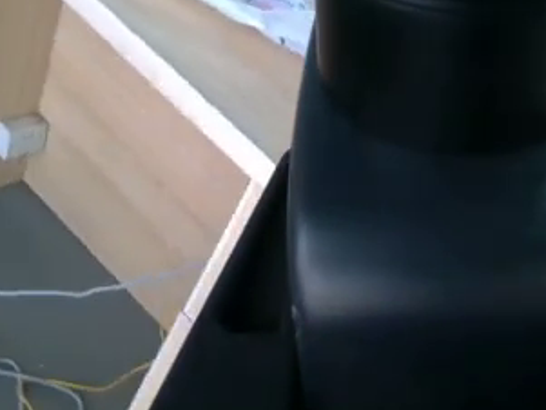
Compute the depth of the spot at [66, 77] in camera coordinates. 130.6 centimetres.
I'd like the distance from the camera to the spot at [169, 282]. 131.3 centimetres.
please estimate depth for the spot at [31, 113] 139.0 centimetres.
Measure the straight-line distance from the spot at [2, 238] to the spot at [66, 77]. 39.2 centimetres.
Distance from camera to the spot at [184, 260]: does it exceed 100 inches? No.
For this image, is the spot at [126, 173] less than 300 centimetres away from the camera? Yes.
